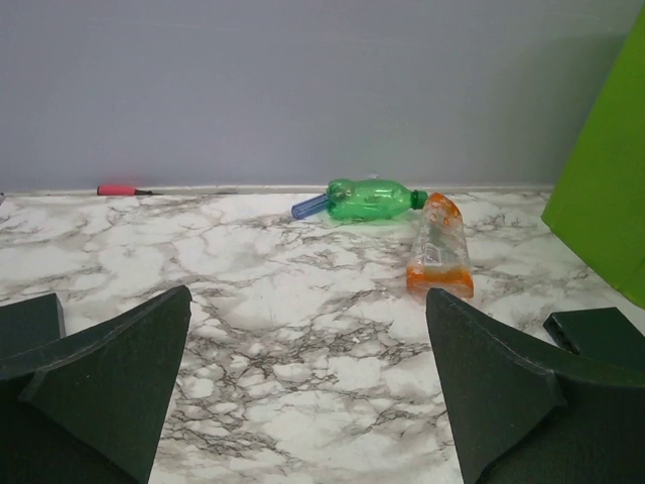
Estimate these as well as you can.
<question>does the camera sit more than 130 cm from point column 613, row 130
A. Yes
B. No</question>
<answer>B</answer>
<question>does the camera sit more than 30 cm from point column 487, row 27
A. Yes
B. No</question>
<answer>A</answer>
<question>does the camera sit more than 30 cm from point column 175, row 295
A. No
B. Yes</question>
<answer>A</answer>
